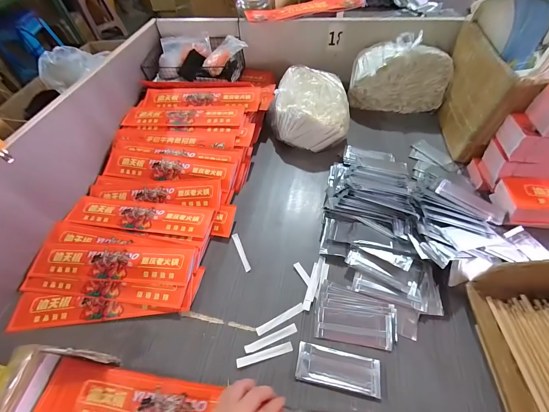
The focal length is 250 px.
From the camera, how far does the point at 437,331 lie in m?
0.42

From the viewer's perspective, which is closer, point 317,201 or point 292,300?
point 292,300

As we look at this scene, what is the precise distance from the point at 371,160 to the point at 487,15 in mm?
388

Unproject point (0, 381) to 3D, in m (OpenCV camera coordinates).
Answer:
(-0.394, 0.252, 0.363)

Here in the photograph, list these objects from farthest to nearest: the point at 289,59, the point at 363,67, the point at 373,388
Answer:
the point at 289,59 > the point at 363,67 > the point at 373,388

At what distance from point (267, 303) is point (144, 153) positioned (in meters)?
0.47

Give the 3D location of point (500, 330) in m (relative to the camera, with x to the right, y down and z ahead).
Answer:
(0.348, 0.192, 0.389)

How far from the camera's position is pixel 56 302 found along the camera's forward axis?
47.7cm

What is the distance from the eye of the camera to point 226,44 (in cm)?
72.4

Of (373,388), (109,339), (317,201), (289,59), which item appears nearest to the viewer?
(373,388)

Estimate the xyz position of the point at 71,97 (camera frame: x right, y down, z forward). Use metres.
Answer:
(-0.450, -0.240, 0.559)

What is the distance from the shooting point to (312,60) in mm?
770

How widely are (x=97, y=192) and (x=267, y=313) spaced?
0.51m

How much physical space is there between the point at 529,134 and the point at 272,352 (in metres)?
0.59

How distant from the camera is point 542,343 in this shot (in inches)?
14.36

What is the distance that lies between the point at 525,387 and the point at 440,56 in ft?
2.24

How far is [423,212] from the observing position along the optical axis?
47.1 cm

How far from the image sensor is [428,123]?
2.481 ft

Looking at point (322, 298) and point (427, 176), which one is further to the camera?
point (427, 176)

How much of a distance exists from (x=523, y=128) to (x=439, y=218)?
0.793 feet

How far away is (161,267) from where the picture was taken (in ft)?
1.57

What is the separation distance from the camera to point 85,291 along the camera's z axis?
0.48 meters

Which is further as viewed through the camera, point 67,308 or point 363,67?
point 363,67
